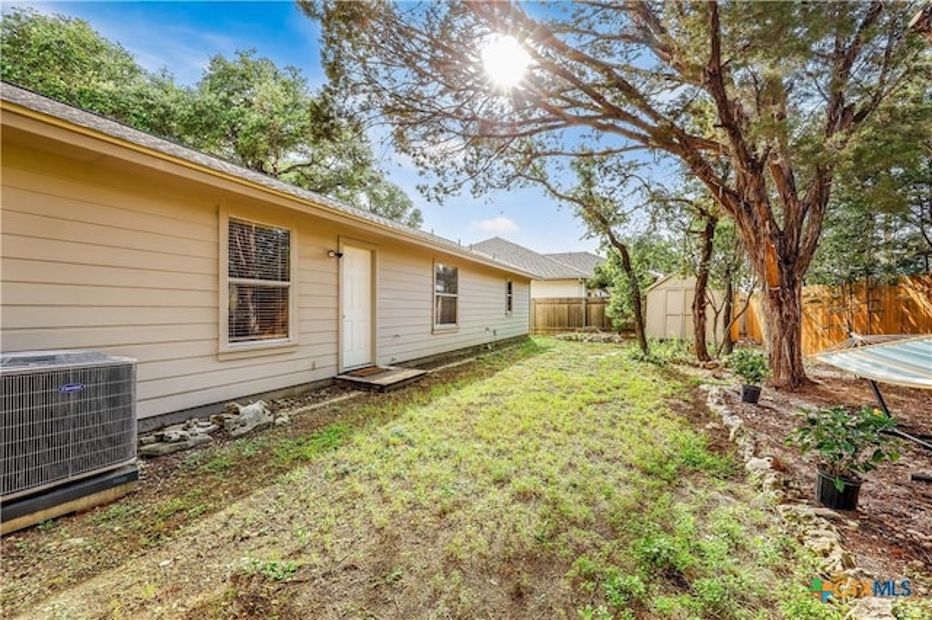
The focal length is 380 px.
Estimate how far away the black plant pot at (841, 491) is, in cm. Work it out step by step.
Endpoints: (815, 488), (861, 488)
Physical size ≈ 29.2 cm
Size in pixels = 861 − 815 = 46 px
Distance = focal length × physical size ÷ size in pixels = 380 × 29.2 ÷ 46 = 241.2 cm
